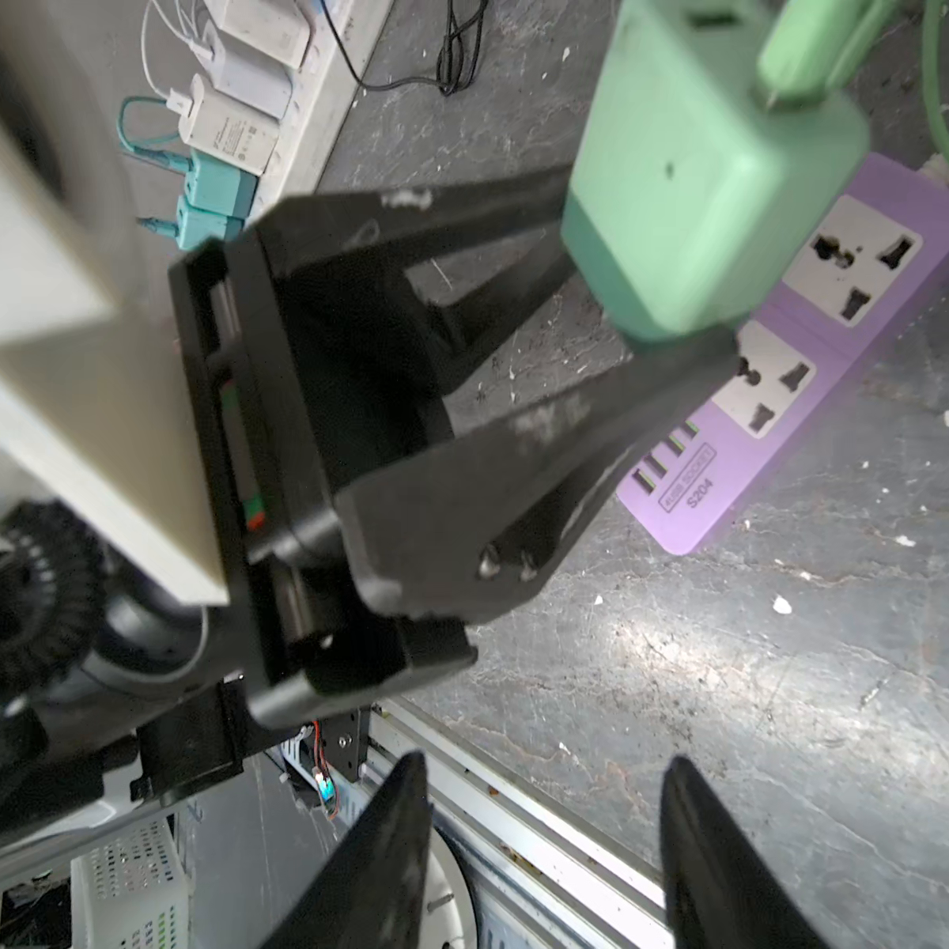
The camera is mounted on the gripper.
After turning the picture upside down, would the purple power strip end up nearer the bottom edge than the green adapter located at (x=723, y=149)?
no
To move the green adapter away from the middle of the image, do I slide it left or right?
right
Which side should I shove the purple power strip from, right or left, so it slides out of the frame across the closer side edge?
left
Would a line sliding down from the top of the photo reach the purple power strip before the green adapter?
no
